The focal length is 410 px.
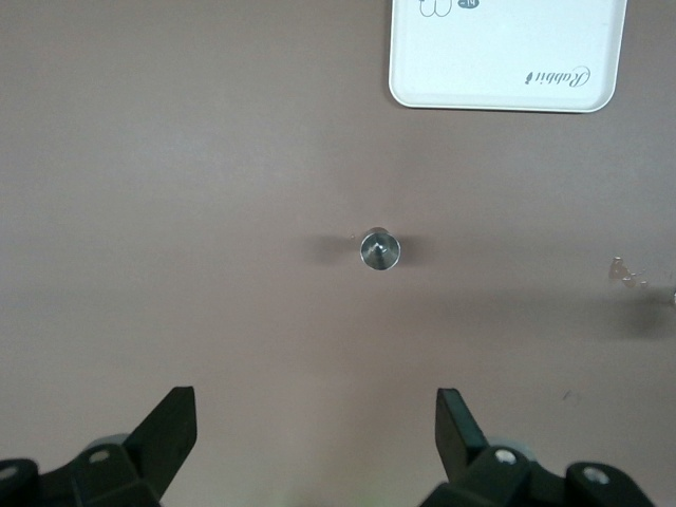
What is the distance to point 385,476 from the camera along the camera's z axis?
666mm

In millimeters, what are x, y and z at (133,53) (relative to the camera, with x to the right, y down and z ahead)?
(-294, -290, 574)

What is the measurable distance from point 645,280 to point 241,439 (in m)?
0.67

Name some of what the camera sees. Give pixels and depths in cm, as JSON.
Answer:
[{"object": "jigger", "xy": [379, 250], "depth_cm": 50.3}, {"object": "tray", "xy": [504, 79], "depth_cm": 56.4}]

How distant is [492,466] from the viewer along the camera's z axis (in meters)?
0.10

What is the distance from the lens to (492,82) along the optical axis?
0.56m

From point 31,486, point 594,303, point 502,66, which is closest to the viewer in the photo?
point 31,486

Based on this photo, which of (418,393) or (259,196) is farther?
(418,393)

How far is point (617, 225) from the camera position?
59.2 centimetres

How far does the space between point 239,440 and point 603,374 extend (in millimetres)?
585

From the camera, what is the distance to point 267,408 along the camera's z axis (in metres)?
0.65

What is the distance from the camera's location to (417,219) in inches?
23.61

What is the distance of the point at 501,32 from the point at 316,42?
254 millimetres

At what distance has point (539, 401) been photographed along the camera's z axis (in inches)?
25.12

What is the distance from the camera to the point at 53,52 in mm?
577

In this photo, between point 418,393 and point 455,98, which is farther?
point 418,393

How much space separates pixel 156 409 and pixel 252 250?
0.49 meters

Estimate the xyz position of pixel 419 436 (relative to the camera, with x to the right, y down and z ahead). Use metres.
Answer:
(0.126, 0.286, 0.653)
